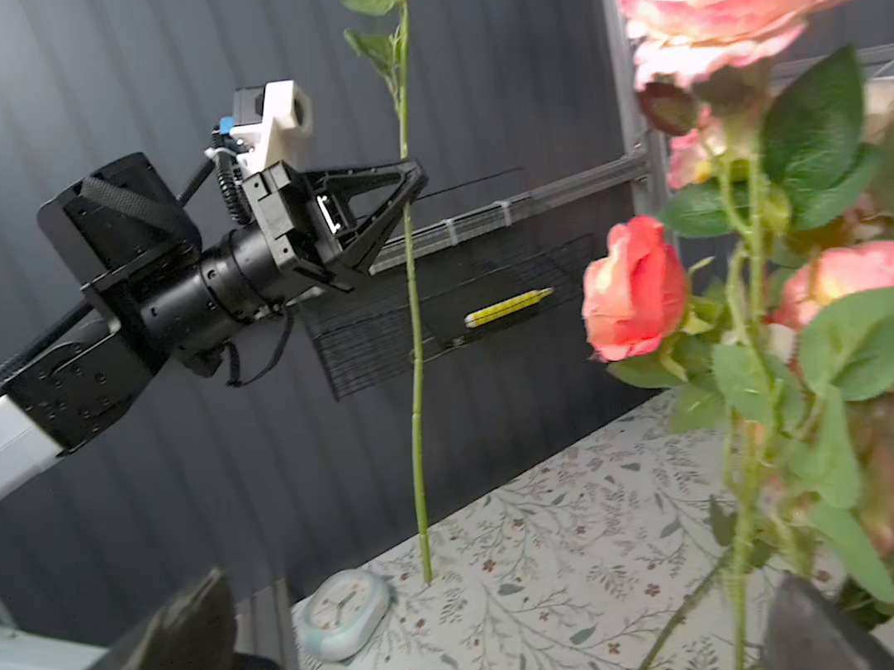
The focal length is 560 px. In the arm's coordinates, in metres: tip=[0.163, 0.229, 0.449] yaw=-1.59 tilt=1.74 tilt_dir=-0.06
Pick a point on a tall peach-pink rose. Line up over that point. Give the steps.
Tall peach-pink rose: at (879, 264)
Going straight down, the gripper lands: below the image
Gap right in the image ≈ 0.150 m
Gap up in the image ≈ 0.130 m
Image right, in the arm's axes = (cos(yaw), sin(yaw)) = (cos(-1.59), sin(-1.59)) = (-0.019, -1.000)
Image up, in the arm's axes = (-sin(yaw), cos(yaw)) = (1.000, -0.019)
Move = gap right × image right + gap up × image up = 0.150 × (-0.019, -1.000) + 0.130 × (1.000, -0.019) = (0.127, -0.152) m
New position = tip + move = (0.163, 0.229) + (0.127, -0.152) = (0.290, 0.077) m
Distance to move = √(0.127² + (-0.152)²) = 0.198 m
Already lined up (within 0.02 m)? 0.198 ≥ 0.02, so no
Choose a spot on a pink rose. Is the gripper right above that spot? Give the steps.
Pink rose: at (637, 285)
Going straight down, the gripper lands: below the image
Gap right in the image ≈ 0.071 m
Gap up in the image ≈ 0.203 m
Image right, in the arm's axes = (cos(yaw), sin(yaw)) = (cos(-1.59), sin(-1.59)) = (-0.019, -1.000)
Image up, in the arm's axes = (-sin(yaw), cos(yaw)) = (1.000, -0.019)
Move = gap right × image right + gap up × image up = 0.071 × (-0.019, -1.000) + 0.203 × (1.000, -0.019) = (0.202, -0.075) m
New position = tip + move = (0.163, 0.229) + (0.202, -0.075) = (0.365, 0.154) m
Distance to move = √(0.202² + (-0.075)²) = 0.215 m
Lined up (within 0.02 m)? 0.215 ≥ 0.02, so no
